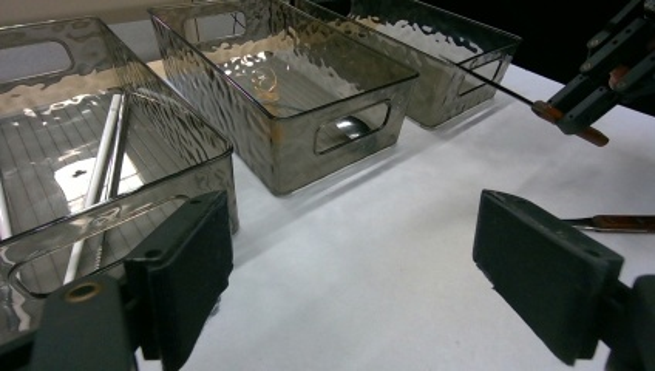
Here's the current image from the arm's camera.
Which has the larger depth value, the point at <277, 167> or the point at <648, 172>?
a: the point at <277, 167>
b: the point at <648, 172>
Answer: b
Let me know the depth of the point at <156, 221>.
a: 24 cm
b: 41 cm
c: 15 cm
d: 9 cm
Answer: a
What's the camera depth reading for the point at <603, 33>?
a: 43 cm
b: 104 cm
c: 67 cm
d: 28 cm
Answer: d
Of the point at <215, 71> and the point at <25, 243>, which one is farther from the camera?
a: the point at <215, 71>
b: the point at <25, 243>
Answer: a
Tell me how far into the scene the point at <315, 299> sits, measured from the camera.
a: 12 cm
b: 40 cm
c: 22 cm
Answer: c
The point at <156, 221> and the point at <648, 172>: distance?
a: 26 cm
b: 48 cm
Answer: b
